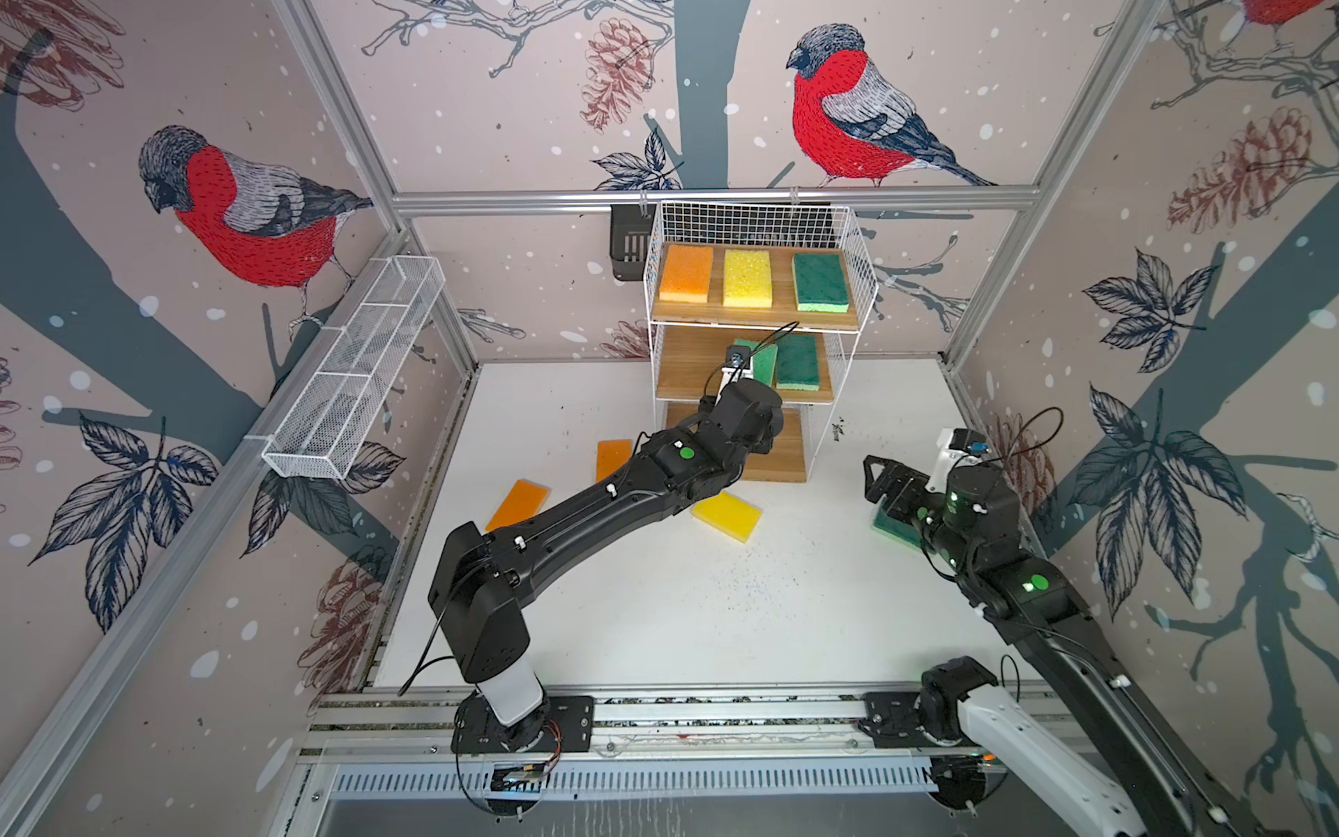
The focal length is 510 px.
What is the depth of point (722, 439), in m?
0.565
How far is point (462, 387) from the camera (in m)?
1.251
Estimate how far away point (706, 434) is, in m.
0.580
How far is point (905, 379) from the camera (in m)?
1.192
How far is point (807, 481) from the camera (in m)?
0.999
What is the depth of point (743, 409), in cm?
54.8
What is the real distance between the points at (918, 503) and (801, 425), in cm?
43.6
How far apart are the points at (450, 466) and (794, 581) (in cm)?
71.8
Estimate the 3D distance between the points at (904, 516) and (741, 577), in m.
0.334
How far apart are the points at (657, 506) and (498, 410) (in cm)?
75.3
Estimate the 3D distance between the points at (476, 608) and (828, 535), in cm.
68.3
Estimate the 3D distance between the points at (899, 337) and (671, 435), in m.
0.865
